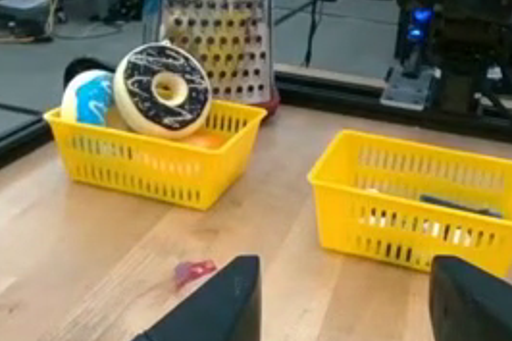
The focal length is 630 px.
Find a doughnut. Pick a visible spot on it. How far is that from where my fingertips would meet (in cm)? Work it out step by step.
Where the fingertips would meet: at (344, 277), depth ≈ 11.0 cm
Doughnut: at (162, 93), depth ≈ 51.5 cm
Ahead = object depth − fingertip depth = 51.5 − 11.0 = 40.5 cm
Right of the fingertips ≈ -11.2 cm
Down from the fingertips ≈ -8.1 cm
Distance = √(ahead² + right² + down²) = √(40.5² + (-11.2)² + (-8.1)²) = 42.8 cm
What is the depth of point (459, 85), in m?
0.707
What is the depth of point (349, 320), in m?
0.371
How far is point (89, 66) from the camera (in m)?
0.710
